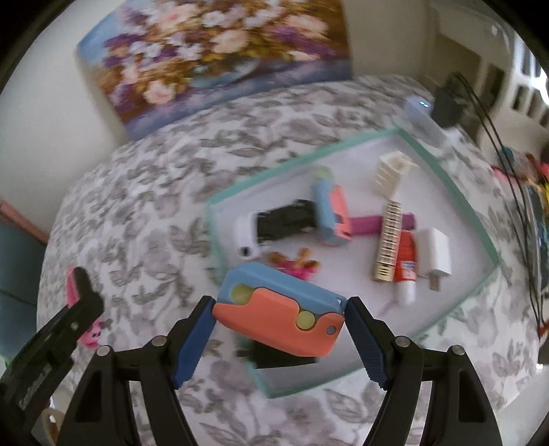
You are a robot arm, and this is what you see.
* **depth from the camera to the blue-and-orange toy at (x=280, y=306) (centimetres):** 10.3
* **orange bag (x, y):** not in frame
